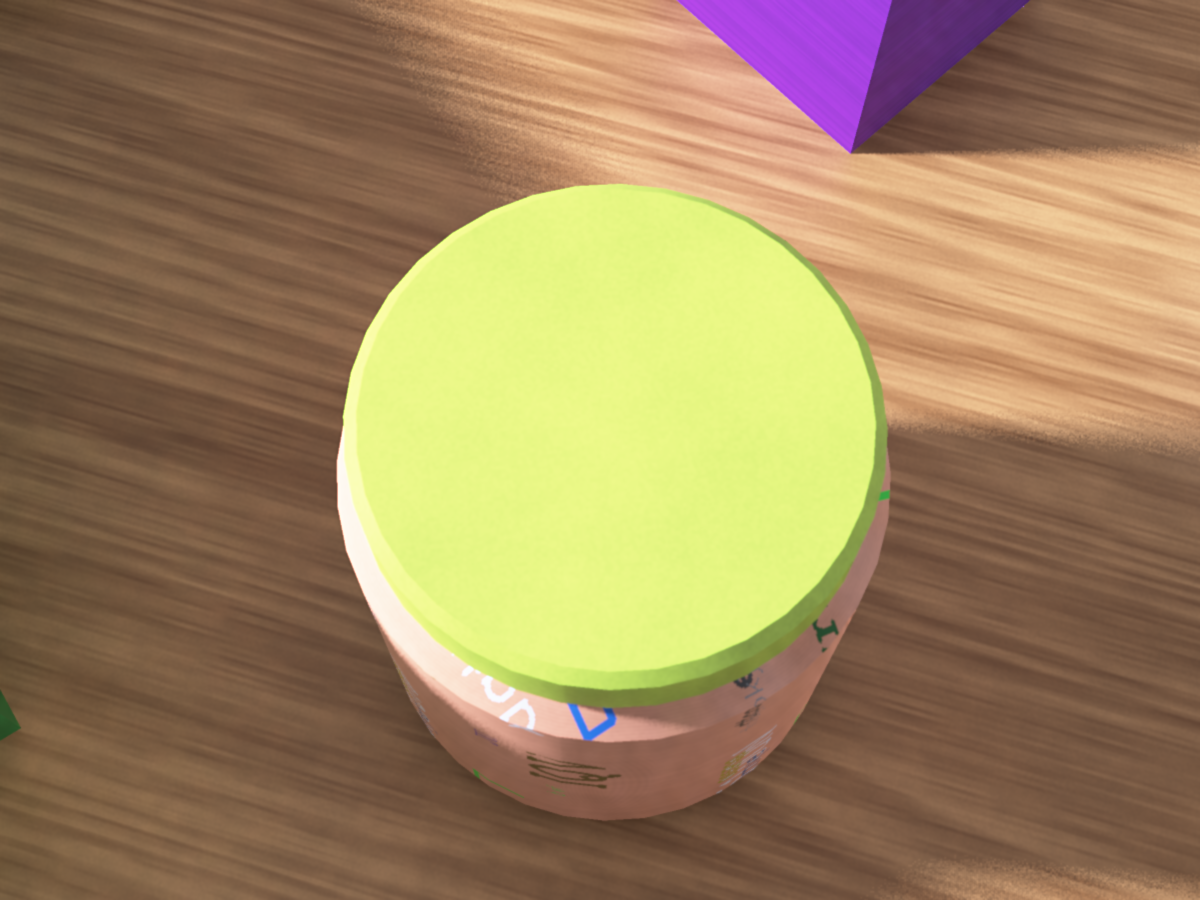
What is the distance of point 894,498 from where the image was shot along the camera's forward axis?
339 mm

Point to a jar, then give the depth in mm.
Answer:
(613, 493), 238 mm

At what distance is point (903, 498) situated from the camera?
0.339m

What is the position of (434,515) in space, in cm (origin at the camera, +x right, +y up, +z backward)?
(-2.3, -0.9, -23.6)

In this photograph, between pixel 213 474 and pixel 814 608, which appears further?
pixel 213 474

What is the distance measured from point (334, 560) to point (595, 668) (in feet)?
0.385

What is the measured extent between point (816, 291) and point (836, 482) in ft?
0.097

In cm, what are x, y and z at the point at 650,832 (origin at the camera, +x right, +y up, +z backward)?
(0.9, -7.0, -31.6)

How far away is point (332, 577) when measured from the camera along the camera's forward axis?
33.3 centimetres

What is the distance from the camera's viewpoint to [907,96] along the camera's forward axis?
0.367 meters

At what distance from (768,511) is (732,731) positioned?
4.0 centimetres

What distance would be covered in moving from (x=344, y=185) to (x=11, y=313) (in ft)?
0.240

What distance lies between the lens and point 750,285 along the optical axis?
249mm

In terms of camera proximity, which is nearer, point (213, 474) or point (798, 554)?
point (798, 554)

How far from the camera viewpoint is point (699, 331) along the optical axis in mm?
246

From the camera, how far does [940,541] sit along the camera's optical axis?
0.336 meters

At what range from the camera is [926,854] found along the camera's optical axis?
1.032 ft
